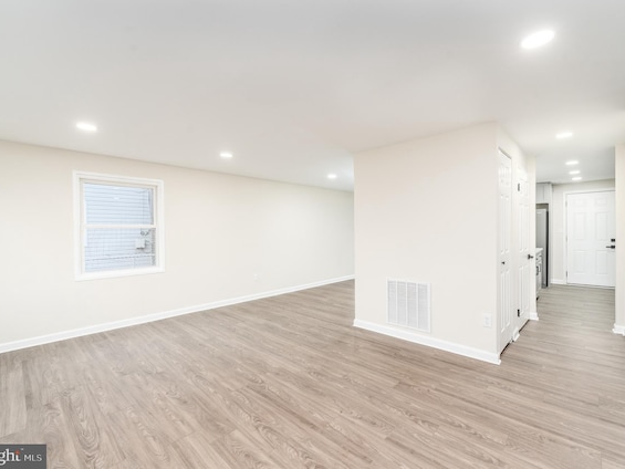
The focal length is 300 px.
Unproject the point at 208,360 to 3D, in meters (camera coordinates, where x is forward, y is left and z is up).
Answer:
(3.24, 1.10, -1.34)

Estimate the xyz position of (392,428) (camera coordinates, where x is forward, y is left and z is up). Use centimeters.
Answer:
(204, -55, -134)

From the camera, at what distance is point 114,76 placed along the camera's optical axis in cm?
218

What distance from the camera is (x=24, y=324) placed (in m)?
3.77

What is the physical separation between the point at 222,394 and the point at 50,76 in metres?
2.71

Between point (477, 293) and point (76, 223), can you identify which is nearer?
point (477, 293)

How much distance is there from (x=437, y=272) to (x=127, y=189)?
15.0 feet

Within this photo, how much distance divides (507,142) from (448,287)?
1.74m

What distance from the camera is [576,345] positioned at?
3.33 meters

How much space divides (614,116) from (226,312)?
5.50m

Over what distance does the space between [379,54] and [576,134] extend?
294 cm

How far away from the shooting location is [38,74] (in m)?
2.15

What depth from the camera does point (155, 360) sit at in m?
3.29

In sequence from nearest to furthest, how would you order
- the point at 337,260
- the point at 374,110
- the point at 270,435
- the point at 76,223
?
1. the point at 270,435
2. the point at 374,110
3. the point at 76,223
4. the point at 337,260

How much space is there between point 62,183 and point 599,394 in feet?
20.1

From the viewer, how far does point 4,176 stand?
11.9 feet

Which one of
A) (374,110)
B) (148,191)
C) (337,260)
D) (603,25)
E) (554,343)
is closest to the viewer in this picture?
(603,25)

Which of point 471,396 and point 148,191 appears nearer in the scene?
point 471,396

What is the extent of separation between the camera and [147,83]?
2273 millimetres

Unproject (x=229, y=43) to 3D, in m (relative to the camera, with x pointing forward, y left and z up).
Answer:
(1.77, 0.48, 1.11)

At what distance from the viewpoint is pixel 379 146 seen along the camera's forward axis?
3836mm

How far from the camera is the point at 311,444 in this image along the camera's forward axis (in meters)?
1.92

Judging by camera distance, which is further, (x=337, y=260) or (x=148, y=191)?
(x=337, y=260)
